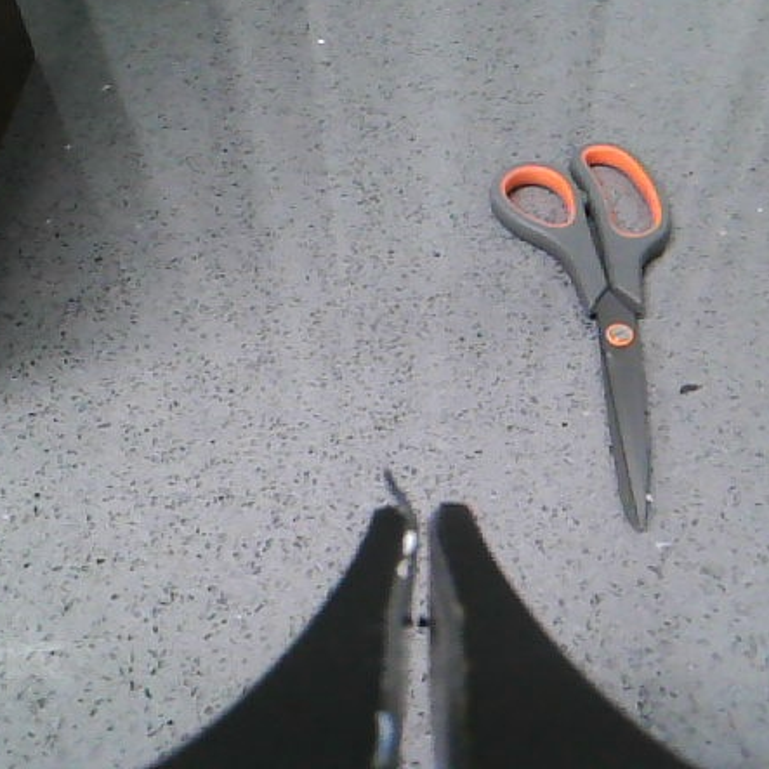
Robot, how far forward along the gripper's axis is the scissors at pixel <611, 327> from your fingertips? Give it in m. Roughly 0.219 m.
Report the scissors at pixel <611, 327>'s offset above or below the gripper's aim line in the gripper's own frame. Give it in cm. Down: 4.6 cm.
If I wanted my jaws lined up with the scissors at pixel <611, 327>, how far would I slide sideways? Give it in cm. Right: 7.6 cm.
